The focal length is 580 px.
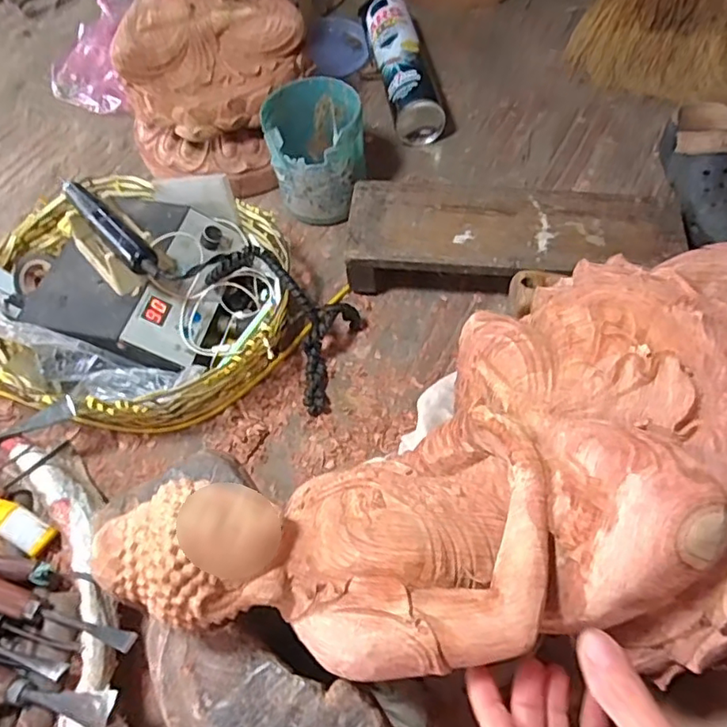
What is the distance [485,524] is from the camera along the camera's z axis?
1.046ft

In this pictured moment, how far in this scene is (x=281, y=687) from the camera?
0.304 meters

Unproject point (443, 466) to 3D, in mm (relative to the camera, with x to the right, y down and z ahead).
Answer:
(52, 67, 374)

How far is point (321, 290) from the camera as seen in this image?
635 mm

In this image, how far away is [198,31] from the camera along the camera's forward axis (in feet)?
2.007

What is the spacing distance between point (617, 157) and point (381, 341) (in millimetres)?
384

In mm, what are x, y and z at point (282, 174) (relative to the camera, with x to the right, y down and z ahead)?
(-88, -206, 627)

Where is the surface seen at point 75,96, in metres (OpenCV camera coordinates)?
(-0.407, -0.378, 0.814)

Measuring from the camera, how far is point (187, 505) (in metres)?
0.280

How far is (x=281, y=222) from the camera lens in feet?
2.265

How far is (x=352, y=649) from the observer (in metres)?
0.271

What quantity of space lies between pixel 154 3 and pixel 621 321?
0.595m

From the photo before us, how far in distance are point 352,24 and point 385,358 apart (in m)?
0.545

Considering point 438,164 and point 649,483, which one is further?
point 438,164

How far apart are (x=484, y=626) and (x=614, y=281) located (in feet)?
0.663

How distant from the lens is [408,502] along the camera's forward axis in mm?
319

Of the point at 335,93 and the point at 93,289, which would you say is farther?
the point at 335,93

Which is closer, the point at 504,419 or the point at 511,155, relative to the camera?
the point at 504,419

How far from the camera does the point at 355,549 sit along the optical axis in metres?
0.295

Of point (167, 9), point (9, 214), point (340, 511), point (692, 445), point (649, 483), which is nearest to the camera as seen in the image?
point (649, 483)

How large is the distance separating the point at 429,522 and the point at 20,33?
3.393 feet

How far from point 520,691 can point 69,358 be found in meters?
0.461

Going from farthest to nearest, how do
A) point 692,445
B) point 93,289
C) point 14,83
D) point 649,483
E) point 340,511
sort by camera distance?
point 14,83
point 93,289
point 340,511
point 692,445
point 649,483
